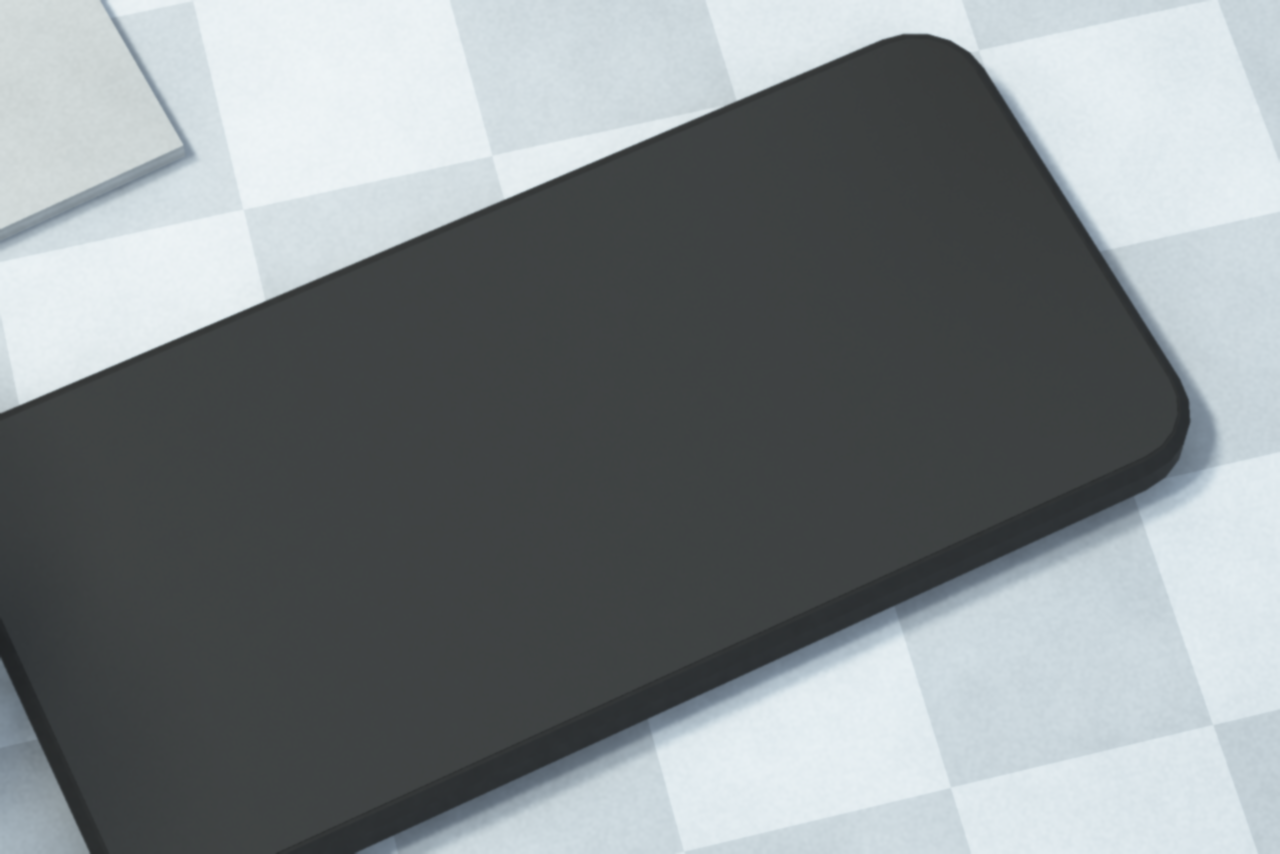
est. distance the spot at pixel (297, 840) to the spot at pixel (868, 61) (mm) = 139
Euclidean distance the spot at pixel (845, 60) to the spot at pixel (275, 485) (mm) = 102
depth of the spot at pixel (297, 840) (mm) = 487
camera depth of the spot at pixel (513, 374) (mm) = 517
